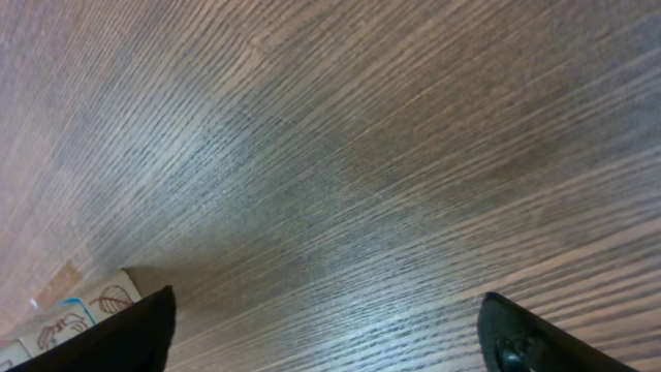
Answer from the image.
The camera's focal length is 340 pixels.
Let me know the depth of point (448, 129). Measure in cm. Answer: 11.9
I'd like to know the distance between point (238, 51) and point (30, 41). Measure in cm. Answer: 13.1
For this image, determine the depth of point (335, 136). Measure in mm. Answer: 135
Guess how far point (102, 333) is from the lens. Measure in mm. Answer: 67
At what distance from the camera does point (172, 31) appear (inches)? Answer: 5.7
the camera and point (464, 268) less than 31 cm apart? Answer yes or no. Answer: yes
